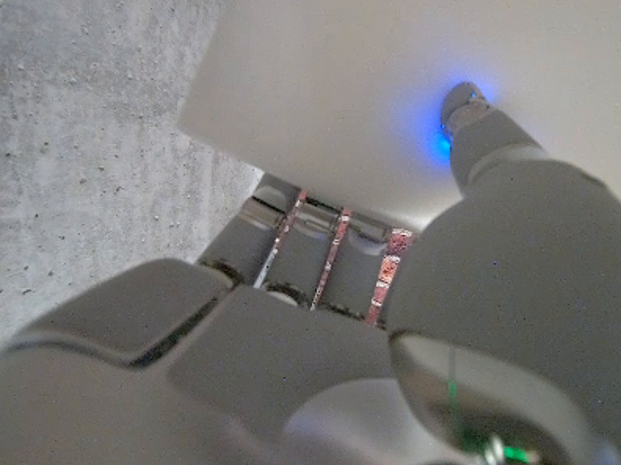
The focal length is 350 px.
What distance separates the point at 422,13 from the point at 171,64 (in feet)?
1.940

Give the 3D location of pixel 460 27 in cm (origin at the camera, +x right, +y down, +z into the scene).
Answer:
(5.6, -7.0, 12.1)

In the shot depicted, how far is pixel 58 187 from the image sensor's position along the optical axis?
503mm

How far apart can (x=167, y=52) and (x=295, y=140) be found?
0.563 m

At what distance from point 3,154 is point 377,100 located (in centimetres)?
47.1

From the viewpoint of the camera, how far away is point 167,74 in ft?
2.016

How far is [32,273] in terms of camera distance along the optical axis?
0.500 m

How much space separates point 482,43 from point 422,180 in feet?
0.169

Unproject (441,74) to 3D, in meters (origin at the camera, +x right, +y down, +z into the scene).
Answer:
(0.050, -0.055, 0.124)

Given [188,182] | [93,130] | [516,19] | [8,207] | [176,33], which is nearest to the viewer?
[516,19]

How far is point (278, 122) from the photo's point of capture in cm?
14.1

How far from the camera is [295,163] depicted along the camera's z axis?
140 millimetres

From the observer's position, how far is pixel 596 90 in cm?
11.2

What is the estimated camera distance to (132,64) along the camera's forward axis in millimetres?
555

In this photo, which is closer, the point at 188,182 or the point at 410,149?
the point at 410,149

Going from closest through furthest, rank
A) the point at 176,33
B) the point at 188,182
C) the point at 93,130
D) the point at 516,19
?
the point at 516,19 → the point at 93,130 → the point at 176,33 → the point at 188,182

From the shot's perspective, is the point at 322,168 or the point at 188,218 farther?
the point at 188,218

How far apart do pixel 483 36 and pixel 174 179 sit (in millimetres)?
648

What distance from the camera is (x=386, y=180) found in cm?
13.2

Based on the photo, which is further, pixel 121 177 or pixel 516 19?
pixel 121 177

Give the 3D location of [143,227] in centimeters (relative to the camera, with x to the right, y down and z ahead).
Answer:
(-27.6, -0.8, 65.1)

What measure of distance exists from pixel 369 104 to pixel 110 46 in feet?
1.687

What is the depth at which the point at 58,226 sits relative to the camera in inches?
20.33
